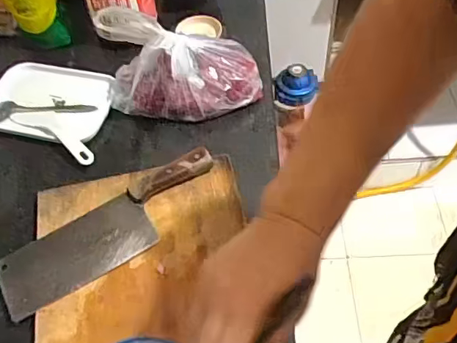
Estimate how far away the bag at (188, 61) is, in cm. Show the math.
Opposite edges: (95, 28), (261, 78)
Actual size: about 24.8 cm
Size in pixels = sqrt((261 - 95)^2 + (78 - 28)^2) = 173 px
Focal length: about 500 px
Distance from the camera = focal length * actual size / size in pixels = 500 * 24.8 / 173 = 71.7 cm
